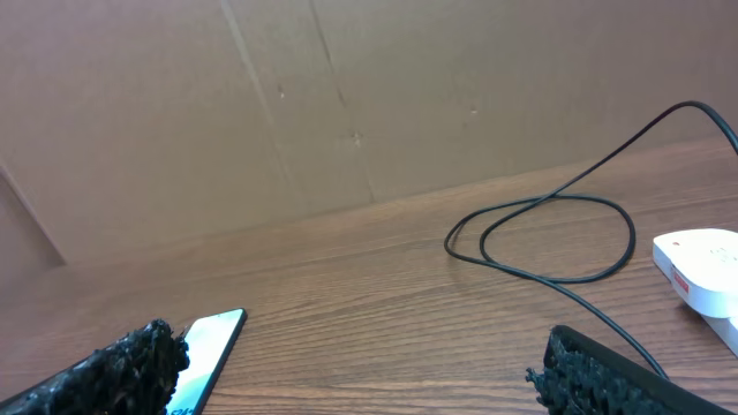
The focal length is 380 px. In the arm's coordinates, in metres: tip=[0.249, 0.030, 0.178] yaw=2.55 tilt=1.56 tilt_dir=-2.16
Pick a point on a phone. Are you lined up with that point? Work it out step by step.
Phone: at (213, 332)
Where the gripper would land if lowered vertically: below the picture
Gap right in the picture ≈ -0.250 m
Gap up in the picture ≈ 0.267 m
Picture right, in the arm's axes = (cos(yaw), sin(yaw)) = (cos(2.55), sin(2.55)) = (-0.830, 0.558)
Picture up, in the arm's axes = (-sin(yaw), cos(yaw)) = (-0.558, -0.830)
Move = gap right * picture right + gap up * picture up = -0.250 * (-0.830, 0.558) + 0.267 * (-0.558, -0.830) = (0.059, -0.361) m
Target = tip + move = (0.249, 0.030) + (0.059, -0.361) = (0.308, -0.331) m
Length of the move = sqrt(0.059^2 + (-0.361)^2) = 0.366 m
Lined up (within 0.02 m)? 0.366 >= 0.02, so no
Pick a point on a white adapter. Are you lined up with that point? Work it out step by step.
White adapter: at (695, 254)
Where the gripper would land if lowered vertically: below the picture
Gap right in the picture ≈ 0.215 m
Gap up in the picture ≈ 0.171 m
Picture right, in the arm's axes = (cos(yaw), sin(yaw)) = (cos(2.55), sin(2.55)) = (-0.830, 0.558)
Picture up, in the arm's axes = (-sin(yaw), cos(yaw)) = (-0.558, -0.830)
Move = gap right * picture right + gap up * picture up = 0.215 * (-0.830, 0.558) + 0.171 * (-0.558, -0.830) = (-0.274, -0.022) m
Target = tip + move = (0.249, 0.030) + (-0.274, -0.022) = (-0.025, 0.008) m
Length of the move = sqrt((-0.274)^2 + (-0.022)^2) = 0.275 m
Lined up (within 0.02 m)? 0.275 >= 0.02, so no
